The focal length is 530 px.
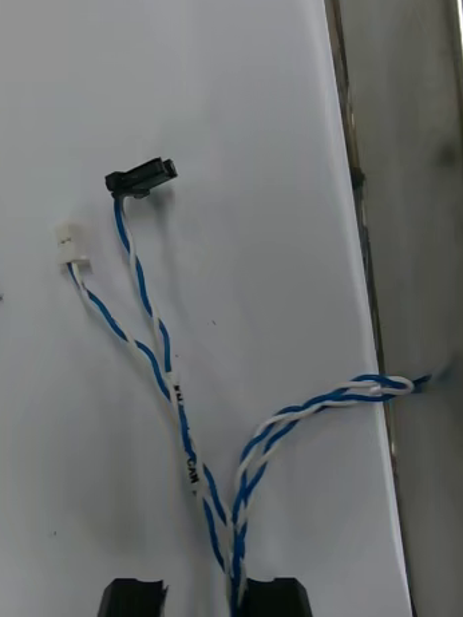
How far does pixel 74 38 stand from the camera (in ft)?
0.347

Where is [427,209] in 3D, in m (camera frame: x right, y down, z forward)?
(0.033, -0.017, 0.093)

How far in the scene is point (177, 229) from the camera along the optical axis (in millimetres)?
109

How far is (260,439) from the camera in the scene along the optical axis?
112 mm

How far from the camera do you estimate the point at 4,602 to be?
0.114 metres

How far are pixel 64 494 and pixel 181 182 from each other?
0.235ft

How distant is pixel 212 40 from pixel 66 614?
0.419ft

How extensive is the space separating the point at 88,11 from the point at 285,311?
71 mm

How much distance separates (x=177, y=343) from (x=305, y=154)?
0.046 m

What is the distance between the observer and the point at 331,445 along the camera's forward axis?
11.3 centimetres

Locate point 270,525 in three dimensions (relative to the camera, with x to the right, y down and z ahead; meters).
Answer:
(0.009, 0.048, 0.114)

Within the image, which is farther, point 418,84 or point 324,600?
point 324,600

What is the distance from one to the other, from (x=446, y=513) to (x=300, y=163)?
0.074 metres

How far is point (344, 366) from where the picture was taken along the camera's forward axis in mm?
112

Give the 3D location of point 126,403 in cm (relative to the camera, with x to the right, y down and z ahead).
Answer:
(-2.2, 2.0, 11.1)

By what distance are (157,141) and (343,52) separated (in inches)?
1.59

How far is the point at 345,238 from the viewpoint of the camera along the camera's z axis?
0.110 metres

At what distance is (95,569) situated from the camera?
0.114 metres

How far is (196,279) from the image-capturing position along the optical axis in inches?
4.32
